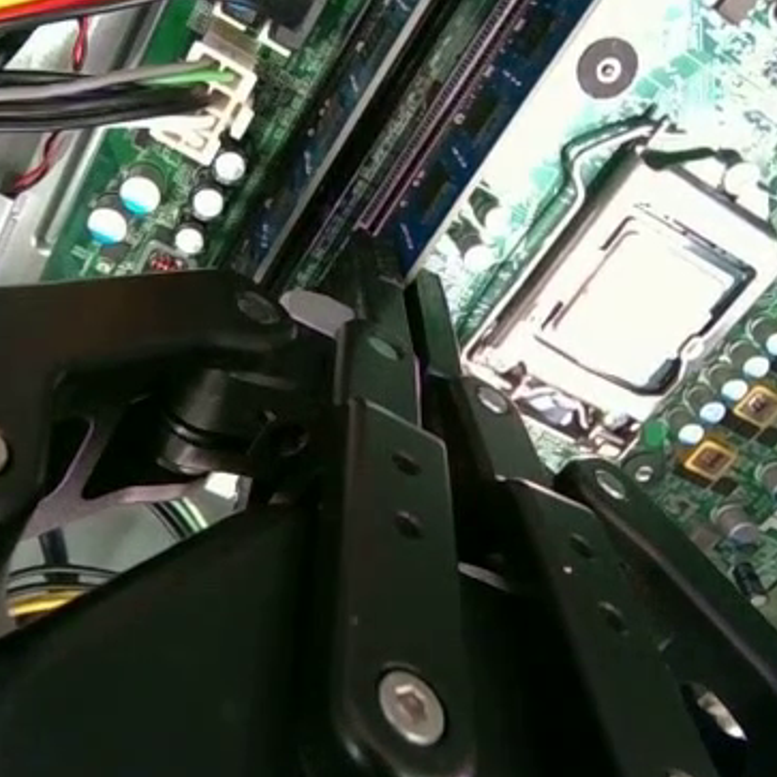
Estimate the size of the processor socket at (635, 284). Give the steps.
Actual size ≈ 5.8 cm
Endpoints: (539, 391), (719, 191)
Apparent size = √((719 - 539)² + (391 - 191)²) = 269 px
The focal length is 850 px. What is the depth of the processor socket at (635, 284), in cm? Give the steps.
Depth = focal length × actual size / apparent size = 850 × 5.8 / 269 = 18.3 cm
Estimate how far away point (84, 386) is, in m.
0.09
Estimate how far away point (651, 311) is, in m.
0.19
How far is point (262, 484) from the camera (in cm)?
11.1
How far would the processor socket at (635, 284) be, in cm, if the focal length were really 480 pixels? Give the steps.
Depth = focal length × actual size / apparent size = 480 × 5.8 / 269 = 10.3 cm
